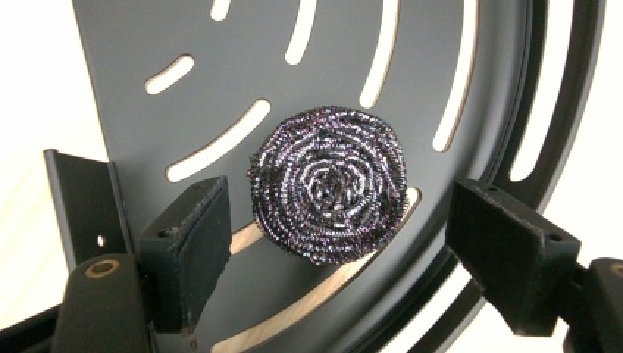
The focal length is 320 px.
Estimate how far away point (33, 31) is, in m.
0.144
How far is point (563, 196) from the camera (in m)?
0.156
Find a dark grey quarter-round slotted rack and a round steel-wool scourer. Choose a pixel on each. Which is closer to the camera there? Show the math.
Dark grey quarter-round slotted rack: at (137, 33), depth ≈ 14.7 cm
Round steel-wool scourer: at (328, 172), depth ≈ 10.7 cm
Comparison: 10.7 < 14.7
Closer to the camera: round steel-wool scourer
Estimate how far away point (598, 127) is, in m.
0.159
